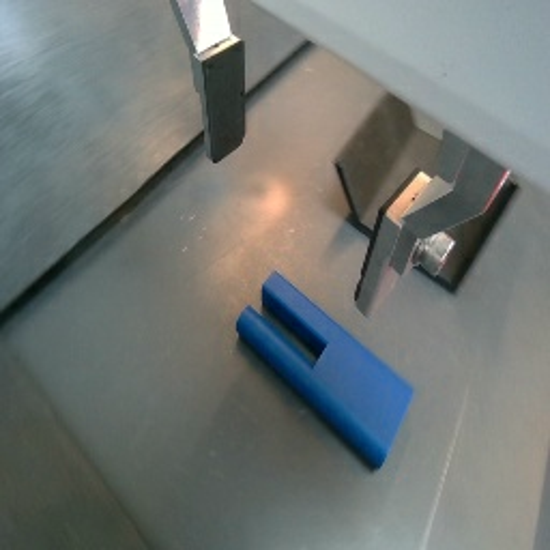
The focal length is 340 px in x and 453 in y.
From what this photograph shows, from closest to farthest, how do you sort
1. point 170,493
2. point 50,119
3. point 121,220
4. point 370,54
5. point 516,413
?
point 370,54
point 170,493
point 516,413
point 50,119
point 121,220

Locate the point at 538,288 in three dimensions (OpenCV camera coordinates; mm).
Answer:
(195, 6, 241)

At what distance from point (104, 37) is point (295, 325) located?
0.215 metres

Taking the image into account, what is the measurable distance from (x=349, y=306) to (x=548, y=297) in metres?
0.146

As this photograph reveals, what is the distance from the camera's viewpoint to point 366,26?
68 millimetres

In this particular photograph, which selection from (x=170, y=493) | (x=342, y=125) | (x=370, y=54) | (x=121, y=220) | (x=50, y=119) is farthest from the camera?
(x=342, y=125)

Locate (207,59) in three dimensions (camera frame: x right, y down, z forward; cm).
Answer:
(-2.4, -6.5, 13.3)

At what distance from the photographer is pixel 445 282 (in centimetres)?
23.4

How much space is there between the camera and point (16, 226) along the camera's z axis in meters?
0.212

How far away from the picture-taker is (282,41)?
360 millimetres

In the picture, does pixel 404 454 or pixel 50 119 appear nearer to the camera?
pixel 404 454

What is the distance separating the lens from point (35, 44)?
224 millimetres

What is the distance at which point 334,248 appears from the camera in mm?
252

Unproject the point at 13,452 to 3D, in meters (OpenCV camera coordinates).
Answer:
(-0.115, 0.059, 0.151)

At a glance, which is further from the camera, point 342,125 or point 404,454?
point 342,125

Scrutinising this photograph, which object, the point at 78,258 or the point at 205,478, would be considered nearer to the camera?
the point at 205,478

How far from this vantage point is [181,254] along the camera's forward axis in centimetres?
24.3

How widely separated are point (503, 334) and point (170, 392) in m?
0.217

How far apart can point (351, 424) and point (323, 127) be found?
8.65 inches

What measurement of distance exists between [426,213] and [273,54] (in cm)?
30.8

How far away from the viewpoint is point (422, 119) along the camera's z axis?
0.335 m

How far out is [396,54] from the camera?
0.065 m

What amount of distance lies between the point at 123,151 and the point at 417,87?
0.783 ft
